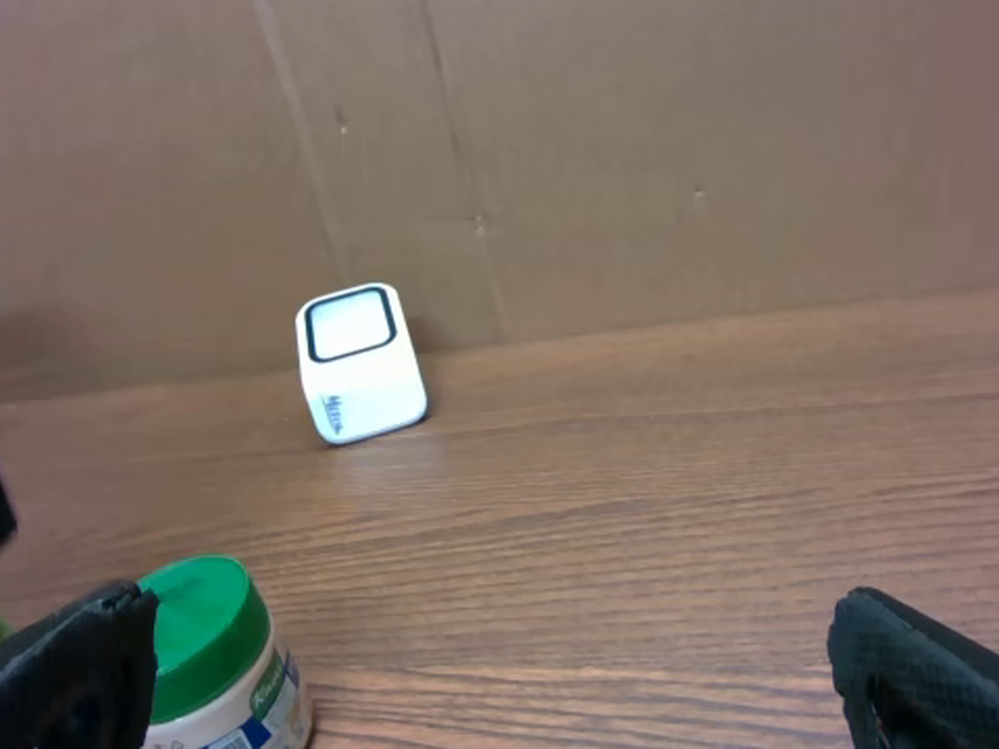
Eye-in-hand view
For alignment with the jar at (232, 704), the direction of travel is left.
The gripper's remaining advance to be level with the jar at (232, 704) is 10.7 centimeters.
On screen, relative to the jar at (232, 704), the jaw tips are higher.
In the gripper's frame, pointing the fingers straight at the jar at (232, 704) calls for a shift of 10.7 centimeters left and 15.0 centimeters down.
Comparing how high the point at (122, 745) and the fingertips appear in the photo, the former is lower.
